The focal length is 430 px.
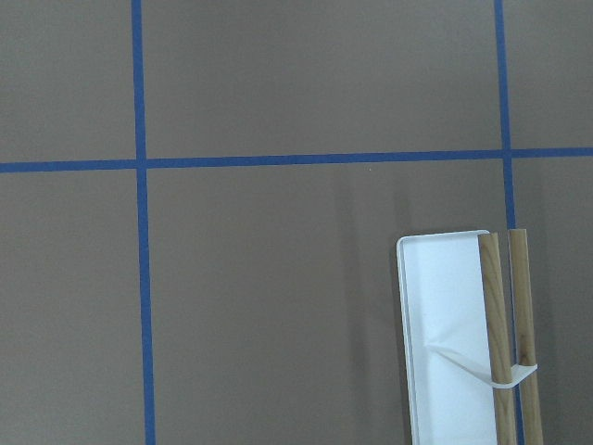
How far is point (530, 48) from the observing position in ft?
1.614

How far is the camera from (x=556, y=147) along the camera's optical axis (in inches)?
19.35

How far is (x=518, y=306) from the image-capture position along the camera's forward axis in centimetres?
37.4

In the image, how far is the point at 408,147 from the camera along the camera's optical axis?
1.562 ft

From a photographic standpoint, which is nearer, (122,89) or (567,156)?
(122,89)

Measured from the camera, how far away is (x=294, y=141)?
465 mm

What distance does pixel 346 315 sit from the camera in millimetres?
464

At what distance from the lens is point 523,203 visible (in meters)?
0.486

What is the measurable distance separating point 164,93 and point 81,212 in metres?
0.152

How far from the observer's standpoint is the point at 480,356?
0.474 meters

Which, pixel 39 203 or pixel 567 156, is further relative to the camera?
pixel 567 156

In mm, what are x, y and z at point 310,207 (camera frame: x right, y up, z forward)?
(15, 19, 465)

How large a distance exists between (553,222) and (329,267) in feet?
0.860

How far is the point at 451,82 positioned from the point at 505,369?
309 mm

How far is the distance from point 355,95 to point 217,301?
10.57 inches

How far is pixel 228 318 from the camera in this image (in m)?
0.454

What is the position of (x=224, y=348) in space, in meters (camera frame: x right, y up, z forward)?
(-0.076, -0.129, 0.452)

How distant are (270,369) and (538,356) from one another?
11.84 inches

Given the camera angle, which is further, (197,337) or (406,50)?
(406,50)

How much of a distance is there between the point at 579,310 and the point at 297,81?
0.408 m

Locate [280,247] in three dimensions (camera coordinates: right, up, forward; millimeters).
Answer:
(-18, -24, 461)
